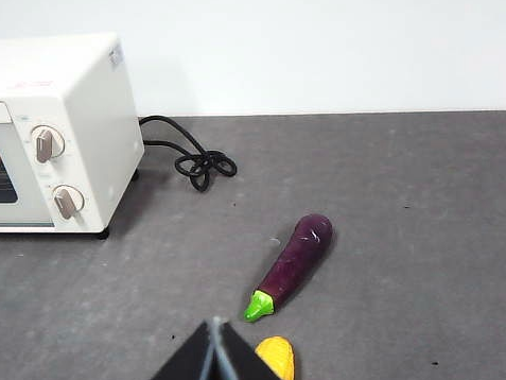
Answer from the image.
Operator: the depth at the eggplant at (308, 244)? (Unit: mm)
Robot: 520 mm
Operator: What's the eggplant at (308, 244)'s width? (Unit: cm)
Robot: 3.7 cm
